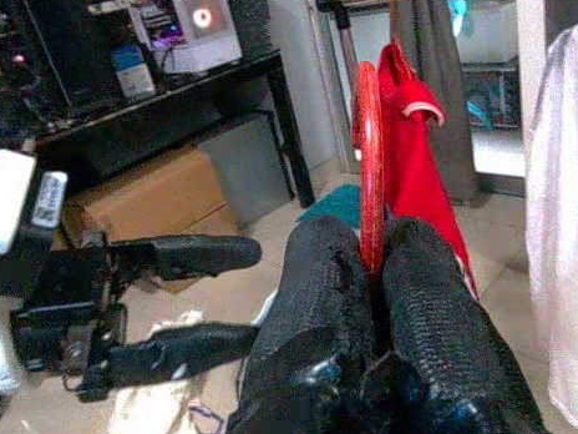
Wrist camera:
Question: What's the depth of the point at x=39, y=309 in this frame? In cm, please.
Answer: 22.0 centimetres

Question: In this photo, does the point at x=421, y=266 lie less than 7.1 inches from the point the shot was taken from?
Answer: Yes

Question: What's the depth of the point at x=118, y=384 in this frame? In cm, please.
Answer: 22.7 centimetres

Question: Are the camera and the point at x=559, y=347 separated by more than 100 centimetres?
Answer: No

